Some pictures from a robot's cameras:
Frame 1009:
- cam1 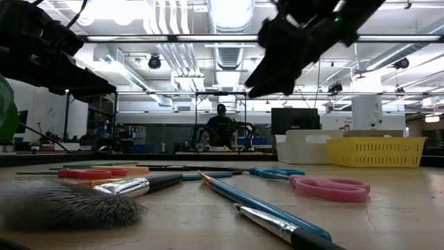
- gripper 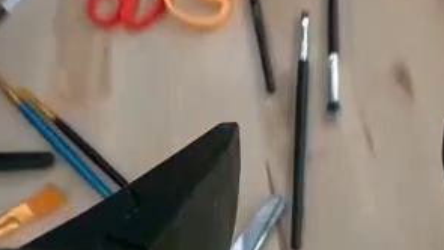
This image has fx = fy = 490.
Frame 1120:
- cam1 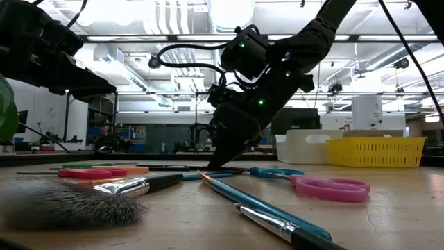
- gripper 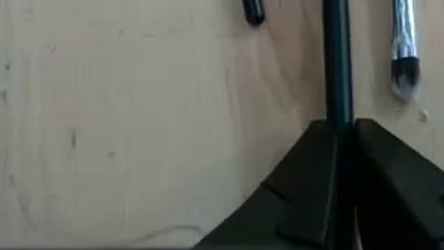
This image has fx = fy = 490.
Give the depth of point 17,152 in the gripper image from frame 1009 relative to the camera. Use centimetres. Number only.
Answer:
31.9
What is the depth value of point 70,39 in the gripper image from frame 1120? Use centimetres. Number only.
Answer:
13.2
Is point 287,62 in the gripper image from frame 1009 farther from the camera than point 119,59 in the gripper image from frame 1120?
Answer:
Yes
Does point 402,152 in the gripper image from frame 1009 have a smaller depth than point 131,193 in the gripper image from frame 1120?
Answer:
No
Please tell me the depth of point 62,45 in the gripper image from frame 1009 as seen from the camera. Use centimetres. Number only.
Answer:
34.9
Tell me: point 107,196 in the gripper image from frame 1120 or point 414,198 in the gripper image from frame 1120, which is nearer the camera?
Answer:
point 414,198 in the gripper image from frame 1120
